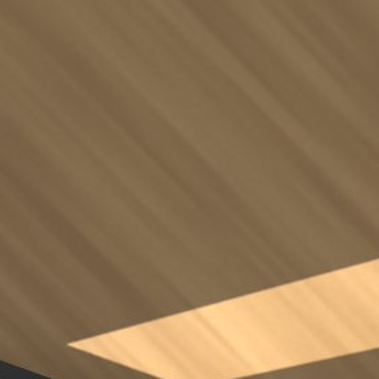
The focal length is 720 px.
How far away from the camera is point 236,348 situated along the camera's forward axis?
10.4 cm

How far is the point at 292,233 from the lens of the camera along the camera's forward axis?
0.10m

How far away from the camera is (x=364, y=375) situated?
0.10 meters

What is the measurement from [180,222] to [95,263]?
0.046 ft

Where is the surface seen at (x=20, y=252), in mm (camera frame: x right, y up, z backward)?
(-24, -9, -110)

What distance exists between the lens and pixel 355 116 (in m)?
0.10

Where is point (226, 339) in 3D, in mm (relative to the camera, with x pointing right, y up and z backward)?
(5, -22, -104)

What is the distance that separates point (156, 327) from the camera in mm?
107

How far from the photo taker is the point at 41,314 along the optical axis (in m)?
0.11

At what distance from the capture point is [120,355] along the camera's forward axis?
10.8cm

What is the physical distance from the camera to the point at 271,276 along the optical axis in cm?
10.2

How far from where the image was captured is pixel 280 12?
0.10m

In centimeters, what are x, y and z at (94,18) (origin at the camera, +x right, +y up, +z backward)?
(-1.3, 2.3, -10.4)
